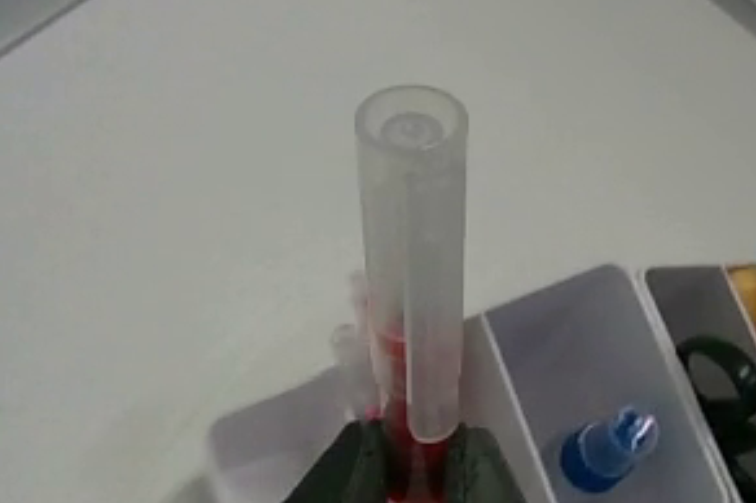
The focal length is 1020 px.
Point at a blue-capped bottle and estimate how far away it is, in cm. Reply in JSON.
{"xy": [589, 462], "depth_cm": 33.9}
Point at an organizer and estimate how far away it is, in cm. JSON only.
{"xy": [578, 348], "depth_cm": 35.5}
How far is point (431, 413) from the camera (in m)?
0.134
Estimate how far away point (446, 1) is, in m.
0.538
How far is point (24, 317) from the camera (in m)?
0.419
